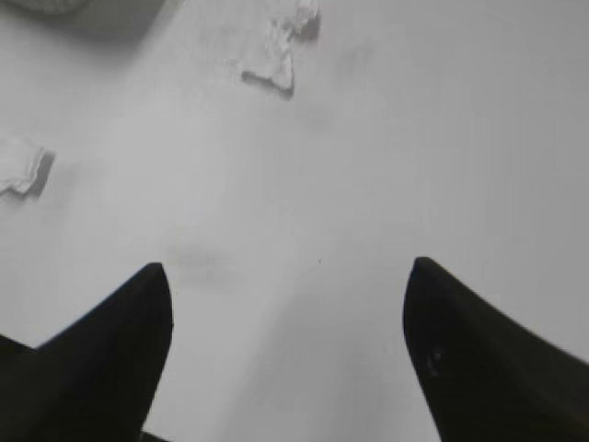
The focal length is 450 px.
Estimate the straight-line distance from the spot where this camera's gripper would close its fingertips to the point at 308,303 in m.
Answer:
0.257

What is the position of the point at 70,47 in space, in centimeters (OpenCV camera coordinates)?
(-17.9, -12.4, 36.1)

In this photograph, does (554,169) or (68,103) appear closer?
(68,103)

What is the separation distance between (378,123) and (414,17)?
98 mm

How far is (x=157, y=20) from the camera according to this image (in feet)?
1.213

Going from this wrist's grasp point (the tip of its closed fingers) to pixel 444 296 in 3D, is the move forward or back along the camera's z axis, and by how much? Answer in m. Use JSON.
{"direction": "back", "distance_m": 0.024}

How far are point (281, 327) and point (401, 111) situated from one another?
208 millimetres

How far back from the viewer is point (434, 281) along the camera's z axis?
0.104 meters

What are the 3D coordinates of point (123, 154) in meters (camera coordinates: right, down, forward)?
(-0.138, -0.040, 0.362)

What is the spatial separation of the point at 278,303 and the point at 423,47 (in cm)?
25.1

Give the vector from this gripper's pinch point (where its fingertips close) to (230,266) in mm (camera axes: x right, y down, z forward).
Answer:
(-52, 25, 245)

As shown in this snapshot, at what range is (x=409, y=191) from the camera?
386 mm

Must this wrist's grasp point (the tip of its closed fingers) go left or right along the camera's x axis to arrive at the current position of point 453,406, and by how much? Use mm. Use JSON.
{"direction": "right", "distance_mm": 34}

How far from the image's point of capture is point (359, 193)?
381mm

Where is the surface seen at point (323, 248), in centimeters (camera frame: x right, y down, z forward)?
(2.3, 3.7, 37.5)

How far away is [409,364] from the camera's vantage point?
37.9 centimetres

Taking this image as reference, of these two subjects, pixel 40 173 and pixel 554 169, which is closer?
pixel 40 173

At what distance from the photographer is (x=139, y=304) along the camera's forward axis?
0.097 m

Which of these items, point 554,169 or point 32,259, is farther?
point 554,169

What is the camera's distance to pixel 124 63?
14.38 inches

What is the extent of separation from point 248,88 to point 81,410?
1.081 ft

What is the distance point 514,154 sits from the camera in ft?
1.304

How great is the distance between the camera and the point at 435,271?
0.362ft

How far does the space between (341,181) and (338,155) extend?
23 millimetres

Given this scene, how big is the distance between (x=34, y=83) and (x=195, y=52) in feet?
0.417
